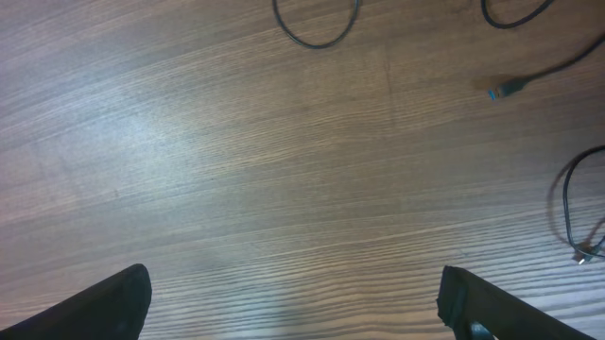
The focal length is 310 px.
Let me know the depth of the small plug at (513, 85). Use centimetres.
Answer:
33.0 centimeters
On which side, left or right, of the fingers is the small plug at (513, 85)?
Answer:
Right
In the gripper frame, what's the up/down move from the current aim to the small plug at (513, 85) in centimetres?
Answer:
Up 1.7 centimeters
